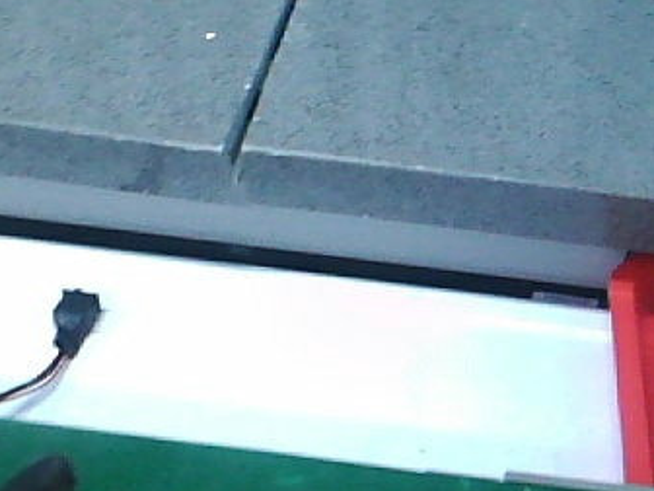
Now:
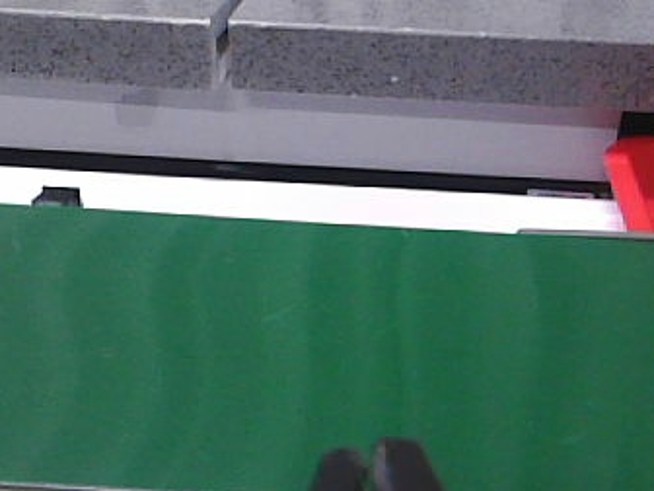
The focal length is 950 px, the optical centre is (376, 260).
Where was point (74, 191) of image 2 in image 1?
[94, 299]
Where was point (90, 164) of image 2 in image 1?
[104, 239]
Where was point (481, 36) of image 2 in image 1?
[494, 180]
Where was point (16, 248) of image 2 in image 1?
out of view
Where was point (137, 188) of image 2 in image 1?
[153, 279]
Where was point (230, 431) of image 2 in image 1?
out of view
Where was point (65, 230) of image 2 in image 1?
[85, 468]
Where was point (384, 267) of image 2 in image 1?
out of view
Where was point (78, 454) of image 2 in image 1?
out of view
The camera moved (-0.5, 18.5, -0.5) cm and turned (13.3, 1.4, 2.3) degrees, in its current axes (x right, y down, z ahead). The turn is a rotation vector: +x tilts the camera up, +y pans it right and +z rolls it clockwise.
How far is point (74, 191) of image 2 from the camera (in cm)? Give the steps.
Same point in image 1: (94, 299)
Lens distortion: small
Corrected for the turn = (94, 299) rotated by (-13.3, -1.4, -2.3) degrees = (63, 540)
Shift in y = 540 - 191 = 349 px
Pixels from centre = 540 - 260 = 280 px
Depth = (focal length * move down - pixels from centre * move ahead) / shift = (950 * 18.5 - 280 * (-0.5)) / 349 = (17575 - (-140)) / 349 = 17715 / 349 = 50.8 cm
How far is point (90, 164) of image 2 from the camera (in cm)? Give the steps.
Same point in image 1: (104, 239)
Lens distortion: small
Corrected for the turn = (104, 239) rotated by (-13.3, -1.4, -2.3) degrees = (76, 475)
Shift in y = 475 - 164 = 311 px
Pixels from centre = 475 - 260 = 215 px
Depth = (focal length * move down - pixels from centre * move ahead) / shift = (950 * 18.5 - 215 * (-0.5)) / 311 = (17575 - (-107.5)) / 311 = 17682.5 / 311 = 56.9 cm
